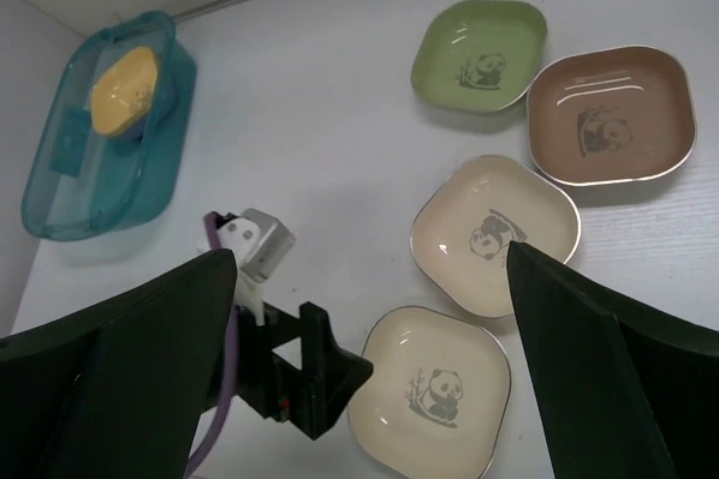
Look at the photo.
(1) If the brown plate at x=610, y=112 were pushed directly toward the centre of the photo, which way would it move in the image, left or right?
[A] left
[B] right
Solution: [A] left
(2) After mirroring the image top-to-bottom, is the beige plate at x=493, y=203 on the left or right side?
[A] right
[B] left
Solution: [A] right
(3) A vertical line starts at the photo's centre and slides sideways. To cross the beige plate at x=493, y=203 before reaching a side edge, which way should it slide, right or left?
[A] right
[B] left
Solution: [A] right
